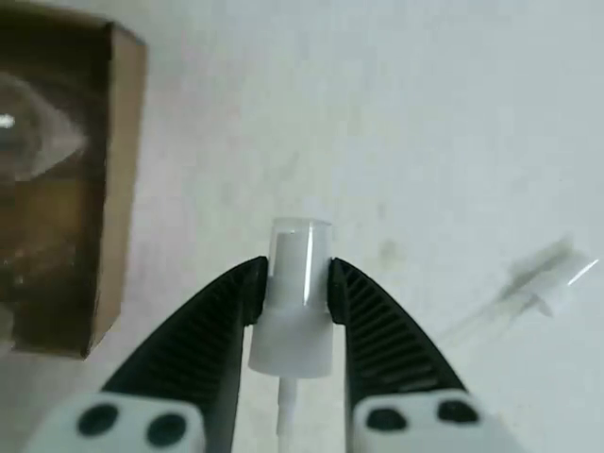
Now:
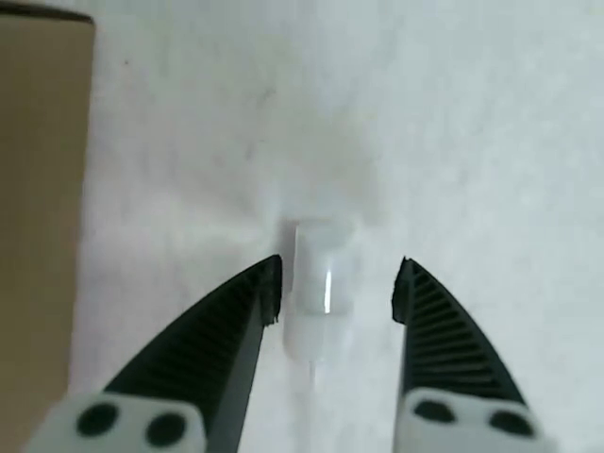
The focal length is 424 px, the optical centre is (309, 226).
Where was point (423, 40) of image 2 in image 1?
[322, 62]
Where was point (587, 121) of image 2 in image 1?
[422, 100]
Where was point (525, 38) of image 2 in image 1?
[378, 57]
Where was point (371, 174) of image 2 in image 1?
[302, 141]
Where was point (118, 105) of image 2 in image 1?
[148, 109]
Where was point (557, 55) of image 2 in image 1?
[398, 65]
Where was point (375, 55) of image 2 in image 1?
[296, 72]
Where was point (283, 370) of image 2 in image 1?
hidden
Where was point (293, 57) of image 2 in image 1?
[249, 76]
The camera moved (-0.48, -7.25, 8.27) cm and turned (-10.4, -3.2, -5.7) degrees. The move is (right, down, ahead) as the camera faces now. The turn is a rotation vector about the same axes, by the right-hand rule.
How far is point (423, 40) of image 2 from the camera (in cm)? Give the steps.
Match in image 1: (322, 62)
Lens distortion: small
Without the rotation = (322, 62) rotated by (10.4, 3.2, 5.7) degrees = (370, -32)
Disparity in y = -32 - 40 = -72 px
Pixels from centre = -32 - 226 = -258 px
Depth = (focal length * move down - pixels from centre * move ahead) / disparity = (424 * (-7.25) - (-258) * 8.27) / (-72) = (-3074 - (-2133.66)) / (-72) = -940.34 / (-72) = 13.1 cm
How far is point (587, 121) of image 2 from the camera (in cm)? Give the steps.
Match in image 1: (422, 100)
Lens distortion: small
Without the rotation = (422, 100) rotated by (10.4, 3.2, 5.7) degrees = (474, 22)
Disparity in x = 474 - 587 = -113 px
Pixels from centre = 474 - 309 = 165 px
Depth = (focal length * move right - pixels from centre * move ahead) / disparity = (424 * (-0.48) - 165 * 8.27) / (-113) = (-203.52 - 1364.55) / (-113) = -1568.07 / (-113) = 13.9 cm
